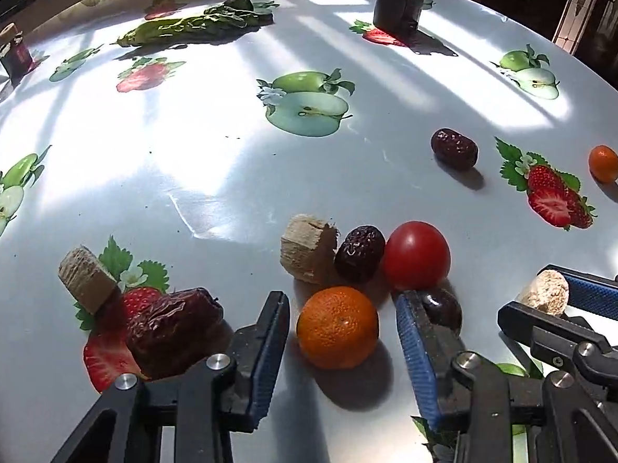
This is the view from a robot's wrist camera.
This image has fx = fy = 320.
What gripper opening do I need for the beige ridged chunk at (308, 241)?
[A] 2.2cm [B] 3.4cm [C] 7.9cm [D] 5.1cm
A
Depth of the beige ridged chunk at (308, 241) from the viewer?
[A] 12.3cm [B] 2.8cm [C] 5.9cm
A
